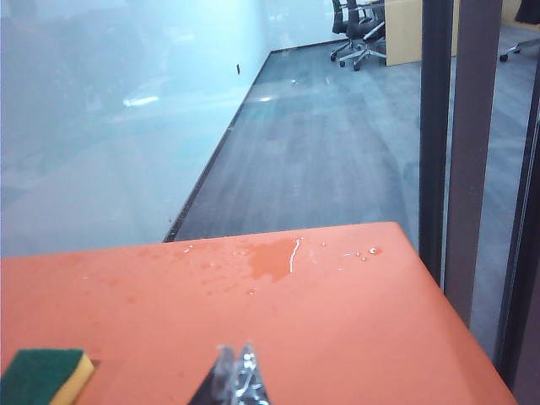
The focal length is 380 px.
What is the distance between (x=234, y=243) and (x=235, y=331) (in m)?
0.155

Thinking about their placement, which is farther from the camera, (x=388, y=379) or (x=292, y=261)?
(x=292, y=261)

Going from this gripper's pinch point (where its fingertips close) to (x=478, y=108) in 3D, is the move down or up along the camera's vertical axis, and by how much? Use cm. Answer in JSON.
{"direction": "up", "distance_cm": 13.8}

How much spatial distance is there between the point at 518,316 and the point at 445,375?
1.099ft

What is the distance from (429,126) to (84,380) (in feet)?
1.614

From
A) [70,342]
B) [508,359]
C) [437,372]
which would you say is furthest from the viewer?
[508,359]

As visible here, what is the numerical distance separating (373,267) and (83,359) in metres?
0.306

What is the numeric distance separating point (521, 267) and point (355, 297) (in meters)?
0.275

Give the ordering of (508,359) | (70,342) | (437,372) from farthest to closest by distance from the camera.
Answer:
(508,359)
(70,342)
(437,372)

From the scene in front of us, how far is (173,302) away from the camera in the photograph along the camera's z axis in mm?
435

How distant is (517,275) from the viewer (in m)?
0.526

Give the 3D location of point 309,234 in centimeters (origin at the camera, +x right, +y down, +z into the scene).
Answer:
(4.6, 4.4, 51.0)

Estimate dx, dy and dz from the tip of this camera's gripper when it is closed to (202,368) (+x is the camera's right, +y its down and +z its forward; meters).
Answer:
(-0.056, 0.115, 0.254)

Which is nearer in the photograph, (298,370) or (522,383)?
(298,370)

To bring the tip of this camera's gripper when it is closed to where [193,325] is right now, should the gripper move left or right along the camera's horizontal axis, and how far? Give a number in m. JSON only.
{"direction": "left", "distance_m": 0.075}

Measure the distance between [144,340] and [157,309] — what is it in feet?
0.140

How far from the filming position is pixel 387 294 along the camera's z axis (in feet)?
1.290

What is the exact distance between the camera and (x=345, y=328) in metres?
0.363

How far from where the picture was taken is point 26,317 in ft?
1.488

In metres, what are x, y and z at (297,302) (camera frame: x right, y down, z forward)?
(0.024, 0.106, 0.403)

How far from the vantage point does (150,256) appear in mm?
527

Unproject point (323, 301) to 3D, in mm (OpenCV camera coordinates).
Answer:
(51, 104, 399)

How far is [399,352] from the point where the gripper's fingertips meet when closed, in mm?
279

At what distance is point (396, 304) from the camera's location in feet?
1.246

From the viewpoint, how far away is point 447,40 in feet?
1.501

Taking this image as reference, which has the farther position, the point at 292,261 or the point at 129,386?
the point at 292,261

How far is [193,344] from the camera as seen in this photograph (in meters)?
0.376
